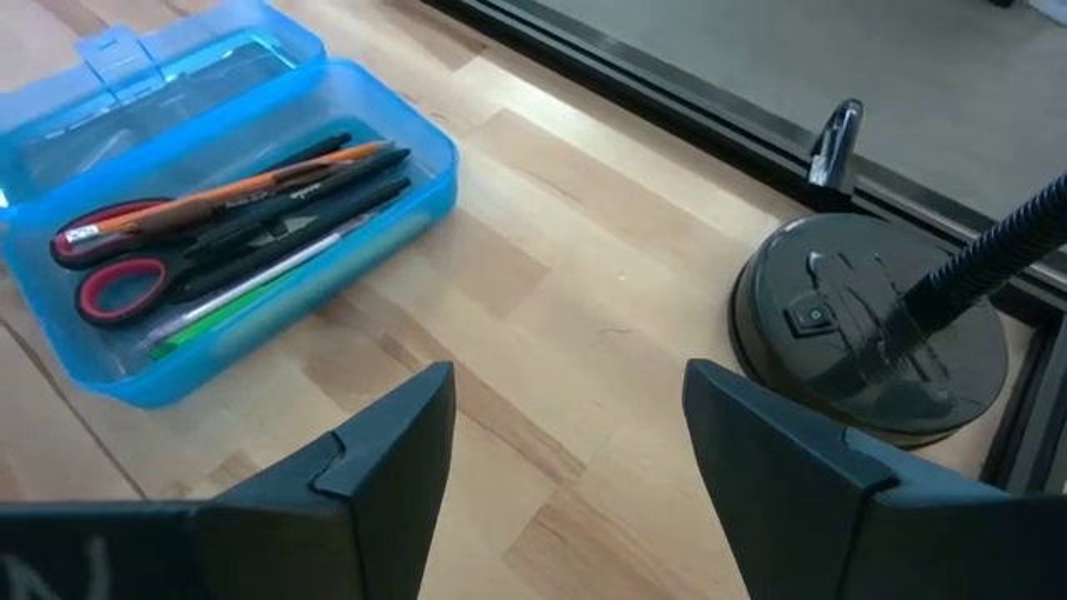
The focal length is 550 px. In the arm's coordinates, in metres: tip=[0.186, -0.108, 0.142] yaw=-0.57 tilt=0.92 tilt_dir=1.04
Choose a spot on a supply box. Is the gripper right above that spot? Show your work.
Supply box: at (219, 217)
Where the gripper would land: (569, 526)
Error right in the image ≈ -0.194 m
Error up in the image ≈ 0.157 m
Image right, in the arm's axes = (cos(yaw), sin(yaw)) = (cos(-0.57), sin(-0.57)) = (0.842, -0.540)
Image up, in the arm's axes = (-sin(yaw), cos(yaw)) = (0.540, 0.842)
Move = error right · image right + error up · image up = -0.194 · (0.842, -0.540) + 0.157 · (0.540, 0.842) = (-0.079, 0.237) m
Target = tip + move = (0.186, -0.108) + (-0.079, 0.237) = (0.107, 0.129) m
Length of the move = √((-0.079)² + 0.237²) = 0.250 m
Lined up (within 0.02 m)? 0.250 ≥ 0.02, so no
